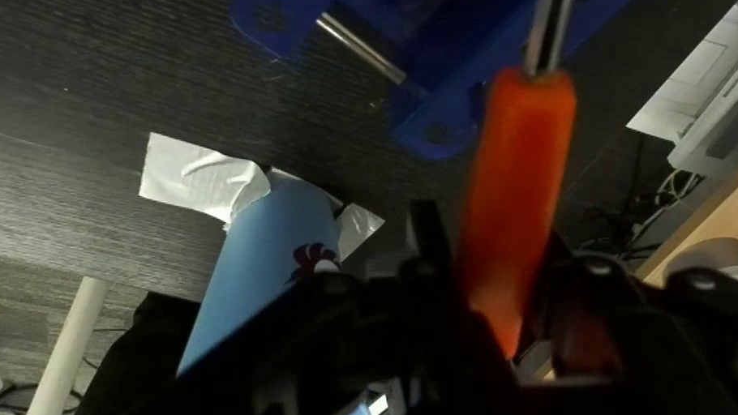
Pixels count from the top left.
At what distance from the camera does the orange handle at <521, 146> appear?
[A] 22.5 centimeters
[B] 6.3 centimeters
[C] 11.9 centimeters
C

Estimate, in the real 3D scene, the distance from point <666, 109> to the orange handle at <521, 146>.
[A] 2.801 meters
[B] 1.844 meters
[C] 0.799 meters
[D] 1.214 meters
D

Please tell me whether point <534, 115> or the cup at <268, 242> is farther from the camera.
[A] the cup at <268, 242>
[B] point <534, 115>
A

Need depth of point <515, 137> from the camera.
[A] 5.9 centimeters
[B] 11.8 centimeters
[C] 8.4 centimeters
B

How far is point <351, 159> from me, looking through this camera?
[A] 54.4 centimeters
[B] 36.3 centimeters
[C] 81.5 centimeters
B

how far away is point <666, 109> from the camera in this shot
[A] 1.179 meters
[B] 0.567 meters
A

